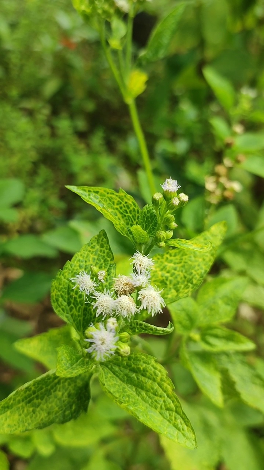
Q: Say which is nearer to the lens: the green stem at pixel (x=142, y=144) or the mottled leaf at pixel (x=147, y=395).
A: mottled leaf
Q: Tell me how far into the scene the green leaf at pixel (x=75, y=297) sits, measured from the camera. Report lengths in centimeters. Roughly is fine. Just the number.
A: 10
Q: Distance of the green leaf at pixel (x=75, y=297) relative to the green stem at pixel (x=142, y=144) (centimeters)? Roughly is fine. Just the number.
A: 7
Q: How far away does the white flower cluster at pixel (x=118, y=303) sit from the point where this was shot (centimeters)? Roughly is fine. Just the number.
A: 10
